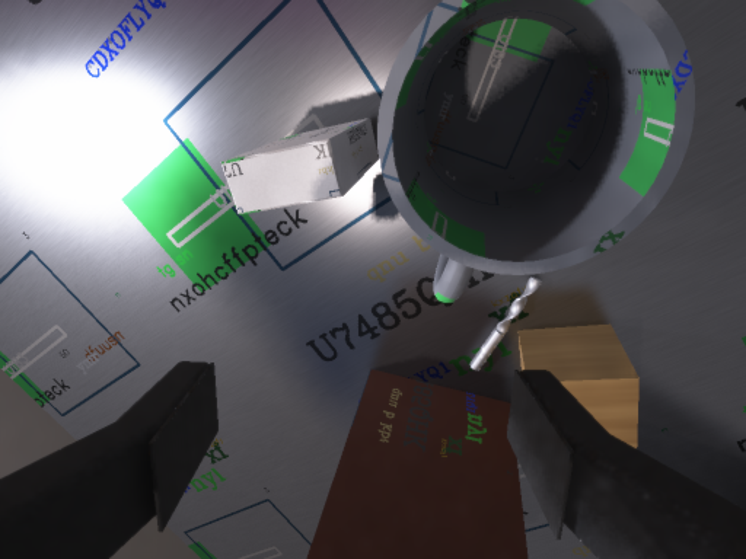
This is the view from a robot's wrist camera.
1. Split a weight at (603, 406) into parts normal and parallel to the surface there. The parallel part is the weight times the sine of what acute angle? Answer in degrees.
0
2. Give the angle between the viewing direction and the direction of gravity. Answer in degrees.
27
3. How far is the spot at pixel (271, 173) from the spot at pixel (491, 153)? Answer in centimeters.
10.5
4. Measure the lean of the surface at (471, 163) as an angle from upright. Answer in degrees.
90
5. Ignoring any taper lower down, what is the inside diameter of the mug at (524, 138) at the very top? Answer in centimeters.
7.5
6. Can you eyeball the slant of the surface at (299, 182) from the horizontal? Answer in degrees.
0
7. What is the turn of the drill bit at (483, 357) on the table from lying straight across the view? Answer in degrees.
66
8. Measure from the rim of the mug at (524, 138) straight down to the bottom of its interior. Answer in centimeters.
8.4
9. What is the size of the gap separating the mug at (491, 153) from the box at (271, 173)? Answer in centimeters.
1.9
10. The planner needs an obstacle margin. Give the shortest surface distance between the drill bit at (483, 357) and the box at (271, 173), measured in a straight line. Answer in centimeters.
9.6
